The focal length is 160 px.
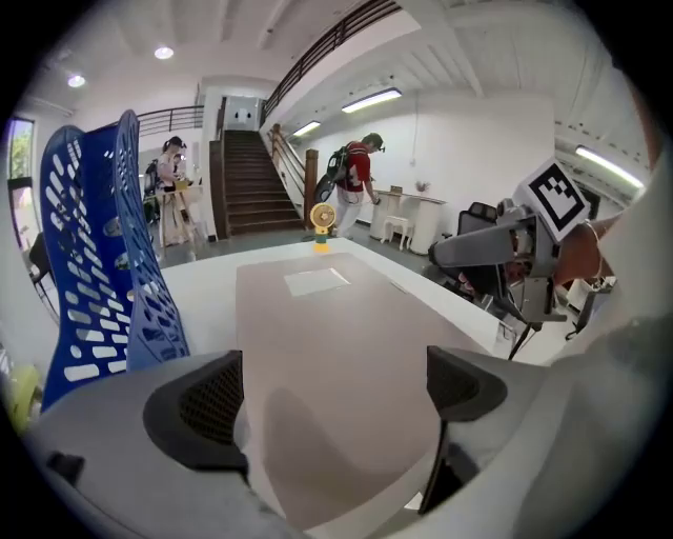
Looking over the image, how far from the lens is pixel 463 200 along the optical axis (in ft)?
5.627

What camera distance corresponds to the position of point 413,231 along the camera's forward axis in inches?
83.48

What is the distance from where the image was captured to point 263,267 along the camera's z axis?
0.868ft

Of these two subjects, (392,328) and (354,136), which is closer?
(392,328)

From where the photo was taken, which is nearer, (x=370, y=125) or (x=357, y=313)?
(x=357, y=313)

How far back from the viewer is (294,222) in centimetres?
260.1

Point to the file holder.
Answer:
[95, 275]

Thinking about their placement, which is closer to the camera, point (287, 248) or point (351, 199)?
point (287, 248)

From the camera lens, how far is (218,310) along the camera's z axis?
240 mm

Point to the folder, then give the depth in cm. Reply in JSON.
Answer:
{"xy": [314, 346], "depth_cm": 14.1}

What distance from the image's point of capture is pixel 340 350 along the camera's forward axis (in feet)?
0.461

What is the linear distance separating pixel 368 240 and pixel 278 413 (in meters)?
2.490

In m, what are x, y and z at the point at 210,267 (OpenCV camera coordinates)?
(-0.342, -0.007, 0.363)

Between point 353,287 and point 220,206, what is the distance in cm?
233.7

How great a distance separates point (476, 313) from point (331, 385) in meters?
0.367

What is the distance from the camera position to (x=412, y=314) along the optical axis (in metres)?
0.190

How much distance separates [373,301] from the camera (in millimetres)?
210

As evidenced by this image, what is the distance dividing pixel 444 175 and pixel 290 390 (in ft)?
9.001

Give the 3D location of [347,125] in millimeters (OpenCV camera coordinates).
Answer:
(236, -3292, 2860)
